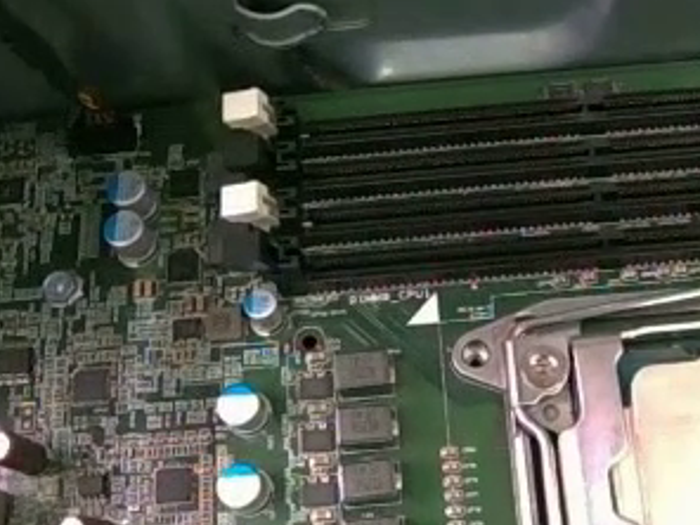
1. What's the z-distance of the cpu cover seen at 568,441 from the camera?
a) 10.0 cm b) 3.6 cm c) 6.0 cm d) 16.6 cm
d)
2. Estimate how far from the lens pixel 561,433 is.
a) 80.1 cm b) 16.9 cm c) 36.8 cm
b)
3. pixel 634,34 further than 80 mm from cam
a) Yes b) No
a)
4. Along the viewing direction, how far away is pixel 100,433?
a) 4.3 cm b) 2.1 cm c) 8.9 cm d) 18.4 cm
d)
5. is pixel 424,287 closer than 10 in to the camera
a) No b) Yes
b)
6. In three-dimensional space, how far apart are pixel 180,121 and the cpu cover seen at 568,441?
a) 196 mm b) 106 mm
b)
